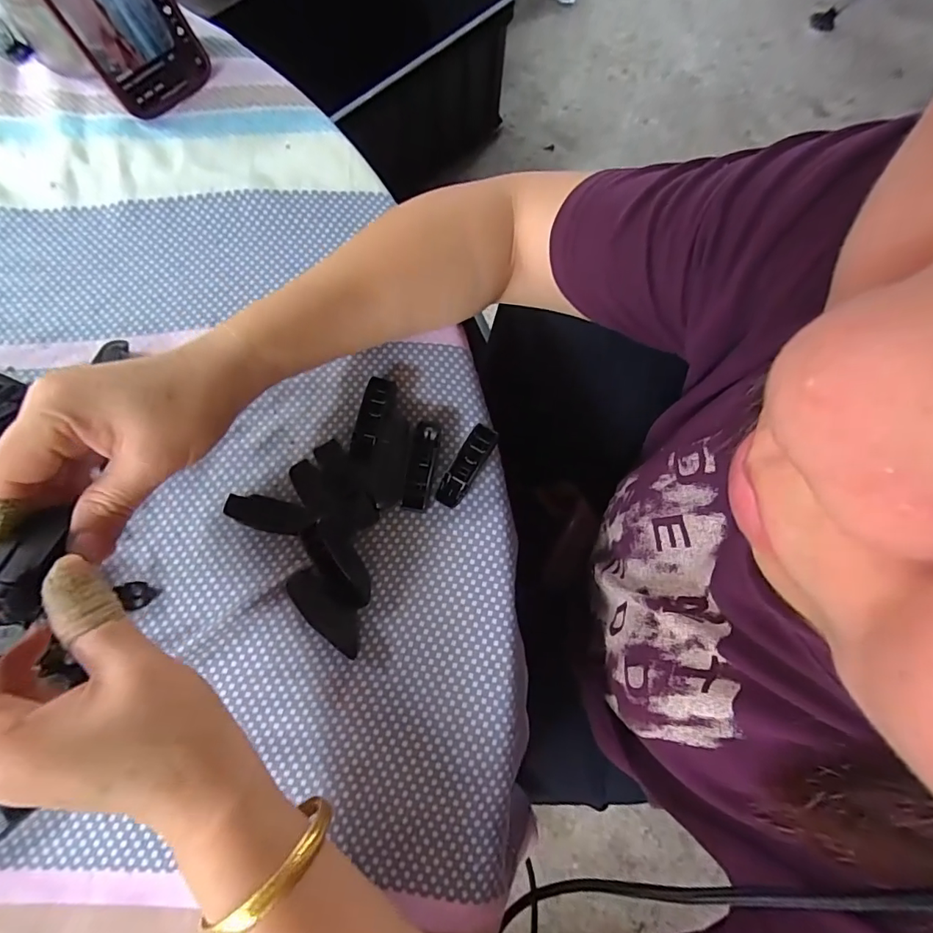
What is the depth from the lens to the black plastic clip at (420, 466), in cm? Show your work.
Opposite edges: (429, 422), (414, 511)
Actual span across the view ≈ 5.6 cm
Span in the image = √((429 - 414)² + (511 - 422)²) = 90 px
Focal length ≈ 500 px
Distance from the camera = focal length × actual span / span in the image = 500 × 5.6 / 90 = 31.1 cm
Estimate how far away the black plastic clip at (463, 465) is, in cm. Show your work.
Opposite edges: (489, 427), (442, 504)
Actual span across the view ≈ 5.6 cm
Span in the image = √((489 - 442)² + (504 - 427)²) = 90 px
Distance from the camera = focal length × actual span / span in the image = 500 × 5.6 / 90 = 31.1 cm
